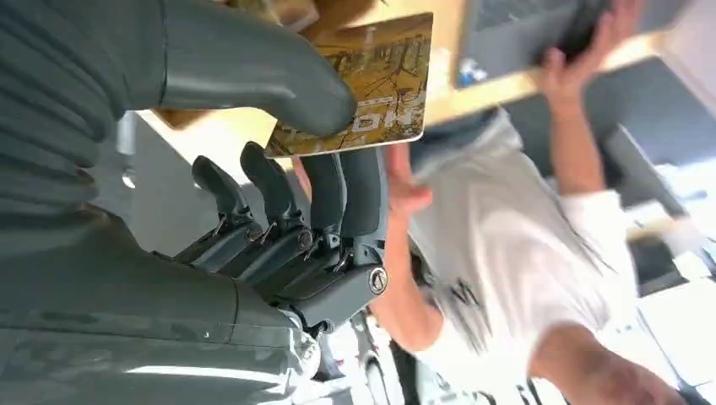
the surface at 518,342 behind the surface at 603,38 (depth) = 4.5 inches.
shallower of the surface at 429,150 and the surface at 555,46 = The surface at 555,46.
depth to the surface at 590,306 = 26.8 inches.
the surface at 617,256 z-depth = 27.3 inches.
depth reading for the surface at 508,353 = 26.2 inches.
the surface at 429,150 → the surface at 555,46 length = 14.4 inches.
